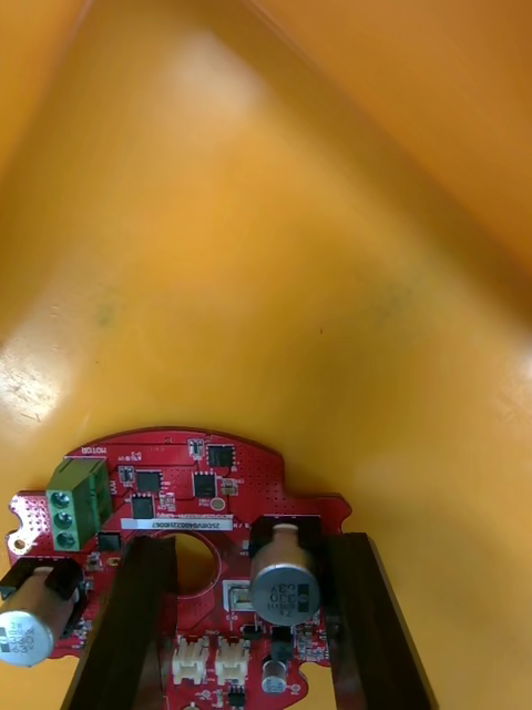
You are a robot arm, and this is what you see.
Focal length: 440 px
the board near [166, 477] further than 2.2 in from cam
yes
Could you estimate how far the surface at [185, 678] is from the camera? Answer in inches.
4.5 in
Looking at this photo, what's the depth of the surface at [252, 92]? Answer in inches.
3.1 in
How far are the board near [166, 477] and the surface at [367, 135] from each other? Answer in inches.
3.4 in
